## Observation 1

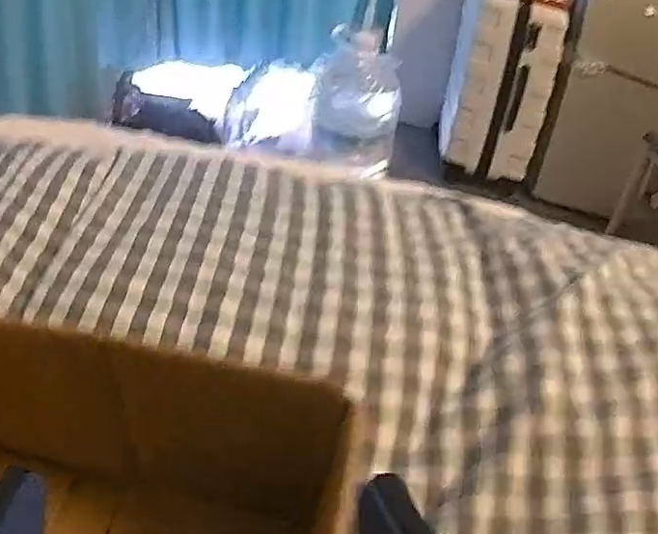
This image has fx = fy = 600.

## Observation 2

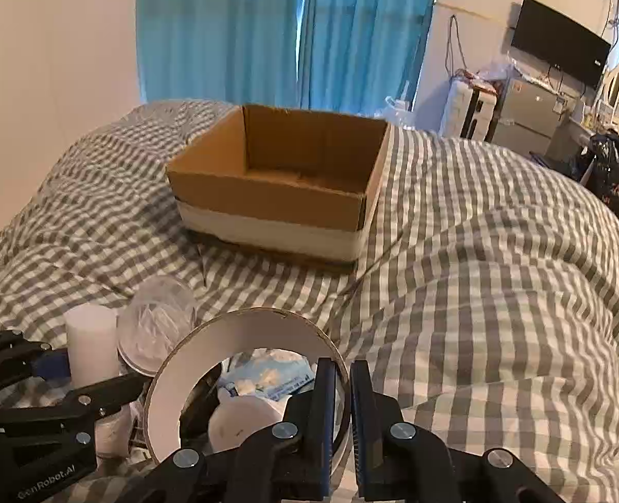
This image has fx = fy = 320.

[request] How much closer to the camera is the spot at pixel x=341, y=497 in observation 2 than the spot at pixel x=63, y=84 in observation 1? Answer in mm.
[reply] 1439
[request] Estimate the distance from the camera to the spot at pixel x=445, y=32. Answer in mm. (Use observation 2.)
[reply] 1653
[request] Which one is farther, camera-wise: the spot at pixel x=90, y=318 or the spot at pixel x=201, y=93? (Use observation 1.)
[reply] spot at pixel x=201, y=93
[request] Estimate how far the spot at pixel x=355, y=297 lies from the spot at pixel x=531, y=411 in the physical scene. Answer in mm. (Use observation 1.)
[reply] 120
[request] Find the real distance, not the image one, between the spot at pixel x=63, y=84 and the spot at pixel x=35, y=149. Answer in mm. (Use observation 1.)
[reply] 1300
